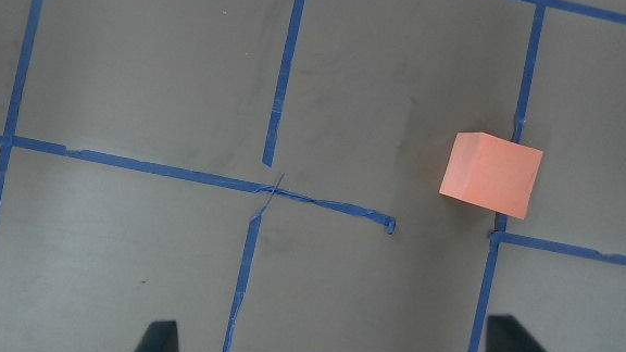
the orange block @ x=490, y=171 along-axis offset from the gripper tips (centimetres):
28.0
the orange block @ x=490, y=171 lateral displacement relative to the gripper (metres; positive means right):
0.158
